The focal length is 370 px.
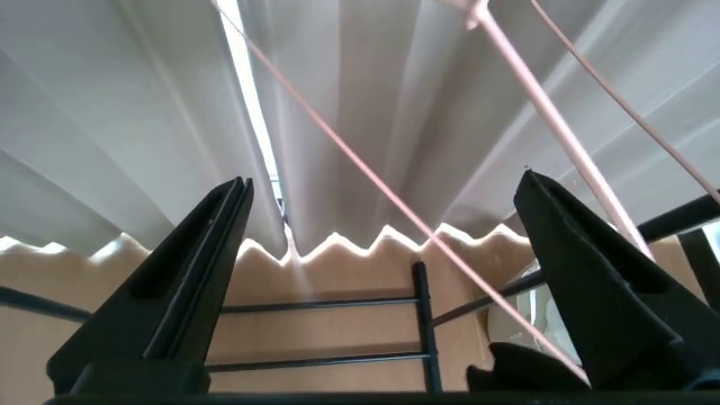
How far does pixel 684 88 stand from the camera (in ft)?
1.85

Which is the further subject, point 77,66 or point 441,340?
point 441,340

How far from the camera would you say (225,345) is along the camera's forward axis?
1.08m

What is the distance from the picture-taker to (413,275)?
1.22 m

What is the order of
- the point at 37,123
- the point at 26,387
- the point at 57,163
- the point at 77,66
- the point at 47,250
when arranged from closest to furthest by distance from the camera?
the point at 77,66, the point at 37,123, the point at 57,163, the point at 26,387, the point at 47,250

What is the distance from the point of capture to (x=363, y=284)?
1.20 metres

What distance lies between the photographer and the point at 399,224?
1203 millimetres

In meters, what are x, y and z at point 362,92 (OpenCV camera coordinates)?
(0.006, -0.167, 0.567)

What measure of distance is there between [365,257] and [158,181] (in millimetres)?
710

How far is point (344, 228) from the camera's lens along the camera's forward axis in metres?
1.17

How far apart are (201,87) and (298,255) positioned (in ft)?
2.45

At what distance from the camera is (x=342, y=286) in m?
1.19

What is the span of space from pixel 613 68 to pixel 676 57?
0.07 m

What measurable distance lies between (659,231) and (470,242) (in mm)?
976

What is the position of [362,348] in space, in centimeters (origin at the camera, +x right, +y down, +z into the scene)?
(1.2, 44.3, 111.0)

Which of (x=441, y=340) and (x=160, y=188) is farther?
(x=441, y=340)

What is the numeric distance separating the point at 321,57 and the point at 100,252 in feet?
3.57

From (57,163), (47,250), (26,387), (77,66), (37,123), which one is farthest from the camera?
(47,250)

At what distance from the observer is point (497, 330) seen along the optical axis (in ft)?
3.54

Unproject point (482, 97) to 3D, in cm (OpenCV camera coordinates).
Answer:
(19.8, -16.8, 59.3)

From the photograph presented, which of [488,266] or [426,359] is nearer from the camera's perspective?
[426,359]

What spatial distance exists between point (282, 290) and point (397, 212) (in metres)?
0.44

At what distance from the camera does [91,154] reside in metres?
0.65
